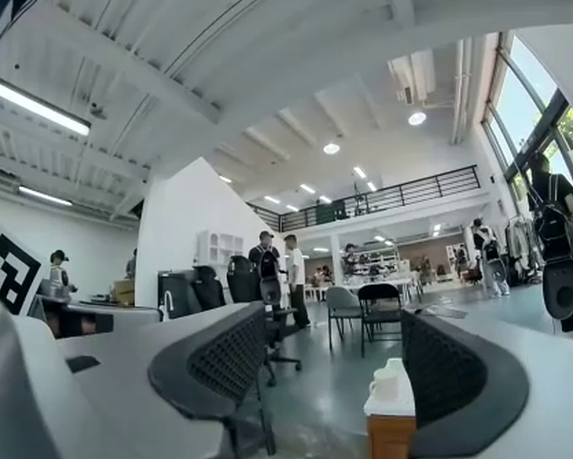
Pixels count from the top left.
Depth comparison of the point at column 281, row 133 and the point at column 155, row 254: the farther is the point at column 281, row 133.
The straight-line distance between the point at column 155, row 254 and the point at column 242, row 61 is 2.52 metres.
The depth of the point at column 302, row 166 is 7.60 metres.
